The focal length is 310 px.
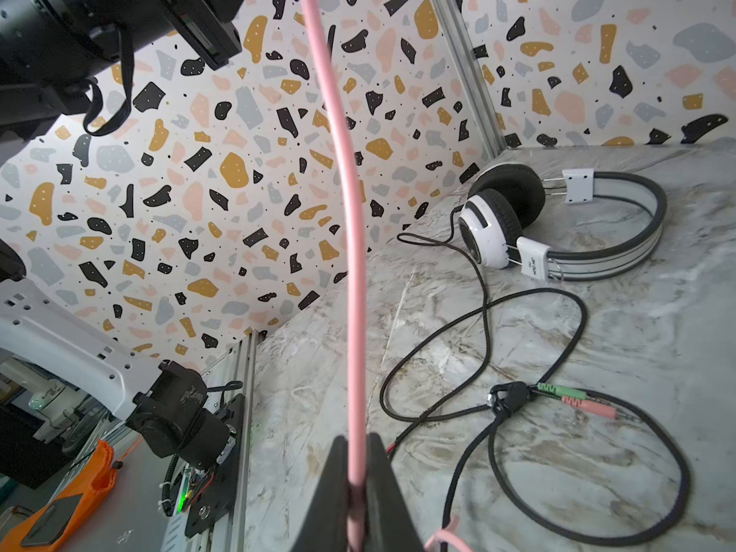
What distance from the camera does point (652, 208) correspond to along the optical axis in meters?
0.35

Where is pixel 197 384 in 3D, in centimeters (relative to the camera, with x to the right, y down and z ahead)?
(-23.8, 14.1, 42.0)

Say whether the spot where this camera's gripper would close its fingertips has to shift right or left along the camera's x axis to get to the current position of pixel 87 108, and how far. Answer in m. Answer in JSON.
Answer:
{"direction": "left", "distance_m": 0.215}

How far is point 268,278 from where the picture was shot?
0.73m

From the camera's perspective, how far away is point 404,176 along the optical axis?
0.75 meters

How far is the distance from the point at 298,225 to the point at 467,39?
0.52 meters

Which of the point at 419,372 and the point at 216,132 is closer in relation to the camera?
the point at 419,372

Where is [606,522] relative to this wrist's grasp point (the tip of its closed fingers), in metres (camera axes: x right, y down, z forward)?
(0.158, 0.099, 0.112)

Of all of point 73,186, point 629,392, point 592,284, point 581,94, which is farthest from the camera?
point 73,186

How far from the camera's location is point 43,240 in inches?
22.88

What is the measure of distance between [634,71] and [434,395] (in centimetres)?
51.0

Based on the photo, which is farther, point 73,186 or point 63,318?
point 73,186

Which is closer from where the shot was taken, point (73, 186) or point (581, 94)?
point (581, 94)

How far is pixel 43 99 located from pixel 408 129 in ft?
2.07

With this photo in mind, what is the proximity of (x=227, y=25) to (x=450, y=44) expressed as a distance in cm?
62.7

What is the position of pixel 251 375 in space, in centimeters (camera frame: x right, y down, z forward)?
(-22.8, 18.1, 59.6)

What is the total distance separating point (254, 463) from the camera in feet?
1.37

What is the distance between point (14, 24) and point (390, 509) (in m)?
0.29

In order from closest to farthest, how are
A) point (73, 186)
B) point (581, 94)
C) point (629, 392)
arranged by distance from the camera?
point (629, 392), point (581, 94), point (73, 186)

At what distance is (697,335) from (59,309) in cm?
63.9

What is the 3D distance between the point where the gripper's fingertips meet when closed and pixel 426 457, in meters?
0.24

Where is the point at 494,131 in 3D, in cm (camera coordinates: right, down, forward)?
(29.9, -32.2, 74.5)

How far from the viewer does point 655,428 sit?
223mm

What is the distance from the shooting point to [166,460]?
534 mm

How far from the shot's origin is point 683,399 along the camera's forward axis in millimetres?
232

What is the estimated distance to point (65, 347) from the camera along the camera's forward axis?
13.31 inches

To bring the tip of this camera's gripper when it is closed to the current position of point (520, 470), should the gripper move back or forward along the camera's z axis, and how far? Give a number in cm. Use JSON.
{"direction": "forward", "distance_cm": 15.7}
